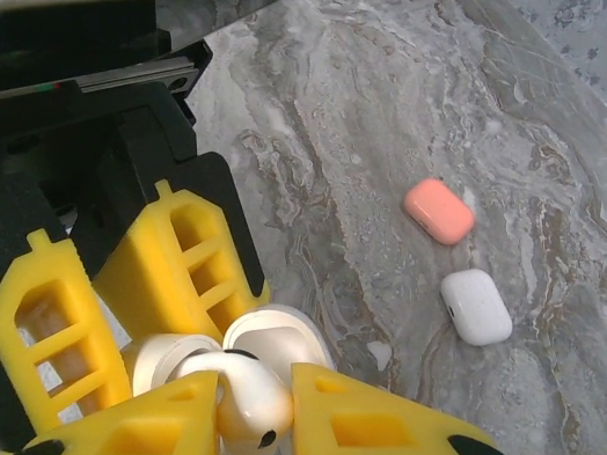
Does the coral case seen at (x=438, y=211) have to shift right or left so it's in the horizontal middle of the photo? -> Left.
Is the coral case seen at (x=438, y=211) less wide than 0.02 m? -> No.
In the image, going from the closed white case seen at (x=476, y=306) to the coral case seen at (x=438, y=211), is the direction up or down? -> Up.
